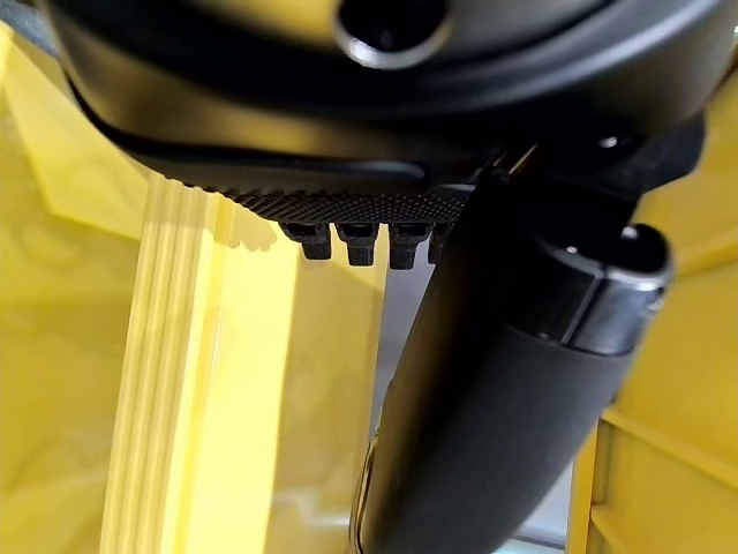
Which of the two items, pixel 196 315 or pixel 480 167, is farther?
pixel 196 315

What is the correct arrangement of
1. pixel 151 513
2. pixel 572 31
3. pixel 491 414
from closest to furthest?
1. pixel 572 31
2. pixel 491 414
3. pixel 151 513

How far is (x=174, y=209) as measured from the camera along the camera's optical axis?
0.212 metres

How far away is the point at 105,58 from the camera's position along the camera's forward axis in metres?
0.047

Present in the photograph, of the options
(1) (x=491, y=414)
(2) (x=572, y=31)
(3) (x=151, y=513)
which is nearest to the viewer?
(2) (x=572, y=31)

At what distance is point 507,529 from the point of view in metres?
0.073

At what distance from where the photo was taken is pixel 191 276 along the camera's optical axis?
0.208m

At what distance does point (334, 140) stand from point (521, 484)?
0.072m

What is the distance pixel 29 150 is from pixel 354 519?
0.629 metres

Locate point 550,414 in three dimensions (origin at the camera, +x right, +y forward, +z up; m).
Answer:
(0.030, 0.062, -0.022)

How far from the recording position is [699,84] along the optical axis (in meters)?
0.048

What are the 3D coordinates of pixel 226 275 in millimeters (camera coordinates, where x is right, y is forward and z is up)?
(-103, 227, 11)

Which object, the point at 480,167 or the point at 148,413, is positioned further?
the point at 148,413

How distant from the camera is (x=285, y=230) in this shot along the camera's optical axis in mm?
141

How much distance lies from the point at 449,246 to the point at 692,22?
0.044 m

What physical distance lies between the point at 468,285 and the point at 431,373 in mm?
19

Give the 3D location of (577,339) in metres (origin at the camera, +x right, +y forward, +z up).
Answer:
(0.031, 0.056, -0.008)

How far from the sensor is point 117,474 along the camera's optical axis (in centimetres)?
20.4

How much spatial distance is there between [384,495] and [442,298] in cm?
4.6

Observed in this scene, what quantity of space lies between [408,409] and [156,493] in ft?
0.683

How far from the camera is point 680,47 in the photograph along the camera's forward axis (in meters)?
0.043

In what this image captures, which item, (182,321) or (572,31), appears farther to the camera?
(182,321)

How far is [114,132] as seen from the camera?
0.197 feet
